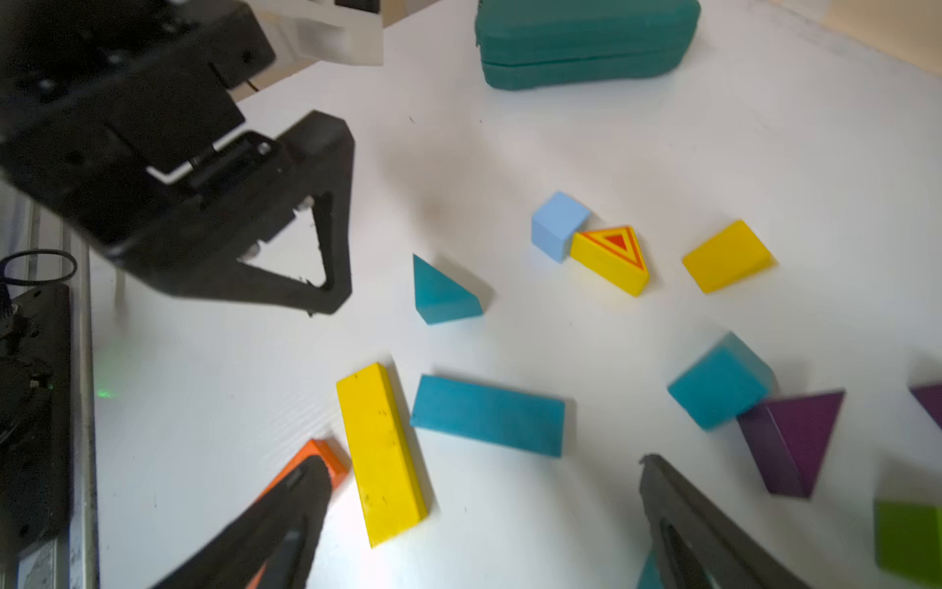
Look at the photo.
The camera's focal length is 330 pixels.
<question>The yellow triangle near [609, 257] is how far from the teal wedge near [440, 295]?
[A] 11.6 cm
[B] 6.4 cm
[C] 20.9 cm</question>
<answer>[A]</answer>
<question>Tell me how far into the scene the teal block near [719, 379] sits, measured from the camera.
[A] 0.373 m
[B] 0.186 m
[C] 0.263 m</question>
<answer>[B]</answer>
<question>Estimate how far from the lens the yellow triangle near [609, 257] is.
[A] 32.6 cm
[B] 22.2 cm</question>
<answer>[B]</answer>
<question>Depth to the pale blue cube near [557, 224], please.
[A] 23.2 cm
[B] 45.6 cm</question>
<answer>[A]</answer>
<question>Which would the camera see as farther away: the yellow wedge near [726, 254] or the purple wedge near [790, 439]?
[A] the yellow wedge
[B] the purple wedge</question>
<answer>[A]</answer>
